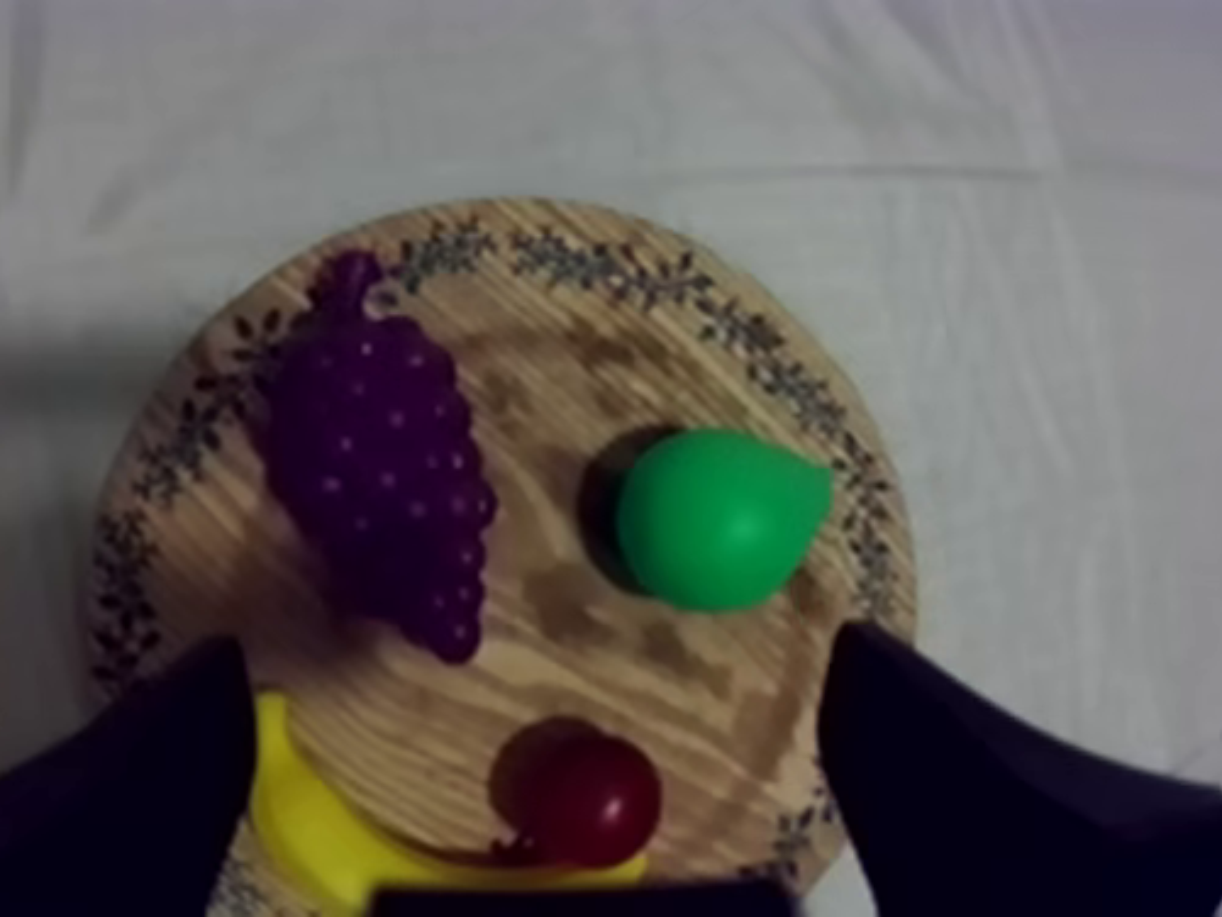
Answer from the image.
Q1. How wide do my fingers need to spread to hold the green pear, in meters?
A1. about 0.070 m

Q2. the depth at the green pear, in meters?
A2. about 0.309 m

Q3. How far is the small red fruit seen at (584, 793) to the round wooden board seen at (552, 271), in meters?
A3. about 0.190 m

